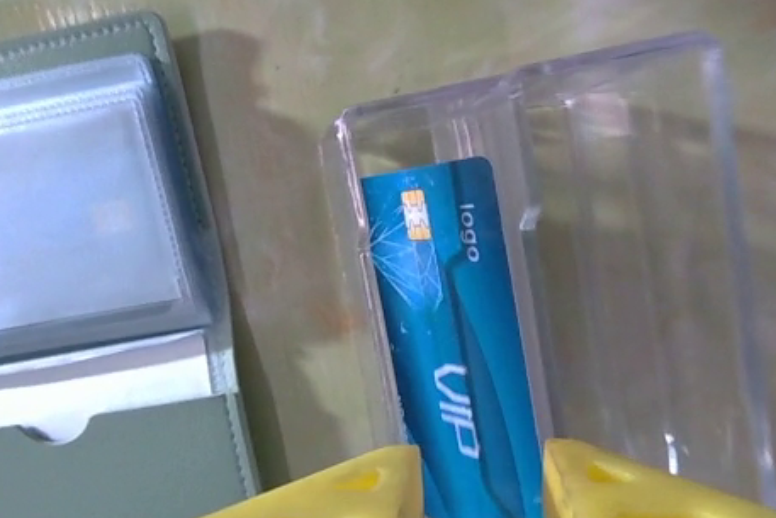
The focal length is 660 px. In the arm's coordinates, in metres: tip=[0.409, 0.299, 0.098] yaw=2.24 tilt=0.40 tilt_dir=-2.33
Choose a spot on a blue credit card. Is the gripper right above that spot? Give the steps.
Blue credit card: at (437, 226)
Going straight down, the gripper lands at: (492, 392)
Gap right in the image ≈ -0.011 m
Gap up in the image ≈ 0.033 m
Image right, in the arm's axes = (cos(yaw), sin(yaw)) = (cos(2.24), sin(2.24)) = (-0.620, 0.784)
Image up, in the arm's axes = (-sin(yaw), cos(yaw)) = (-0.784, -0.620)
Move = gap right * image right + gap up * image up = -0.011 * (-0.620, 0.784) + 0.033 * (-0.784, -0.620) = (-0.019, -0.029) m
Target = tip + move = (0.409, 0.299) + (-0.019, -0.029) = (0.390, 0.270) m
Distance to move = sqrt((-0.019)^2 + (-0.029)^2) = 0.035 m
Lined up (within 0.02 m)? 0.035 >= 0.02, so no
